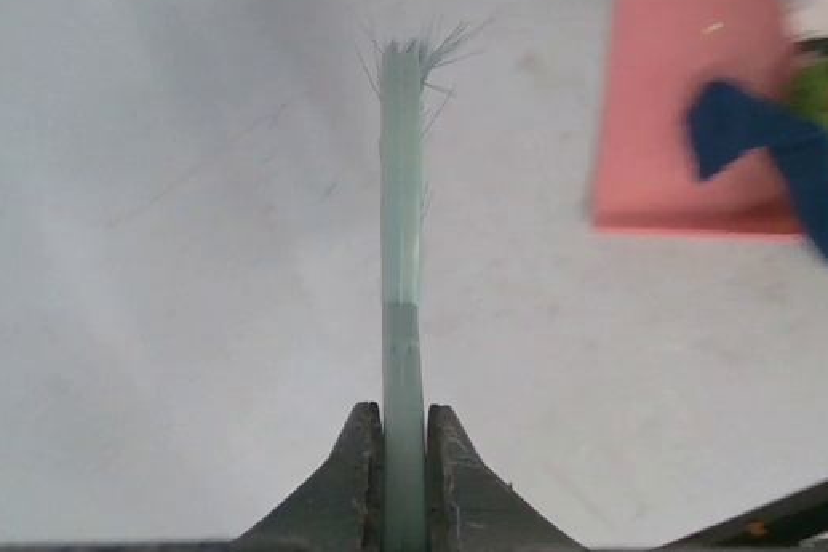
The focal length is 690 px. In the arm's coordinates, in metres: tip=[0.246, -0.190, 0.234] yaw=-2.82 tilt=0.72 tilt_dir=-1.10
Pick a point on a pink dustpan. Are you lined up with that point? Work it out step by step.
Pink dustpan: at (699, 29)
Where the gripper would land if it went straight down: (474, 300)
Offset right in the image: about 0.109 m
Offset up in the image: about 0.135 m
Image right, in the arm's axes = (cos(yaw), sin(yaw)) = (cos(-2.82), sin(-2.82)) = (-0.949, -0.316)
Image up, in the arm's axes = (-sin(yaw), cos(yaw)) = (0.316, -0.949)
Move = offset right * image right + offset up * image up = 0.109 * (-0.949, -0.316) + 0.135 * (0.316, -0.949) = (-0.061, -0.163) m
New position = tip + move = (0.246, -0.190) + (-0.061, -0.163) = (0.185, -0.353) m
Length of the move = sqrt((-0.061)^2 + (-0.163)^2) = 0.174 m
Lined up (within 0.02 m)? 0.174 >= 0.02, so no
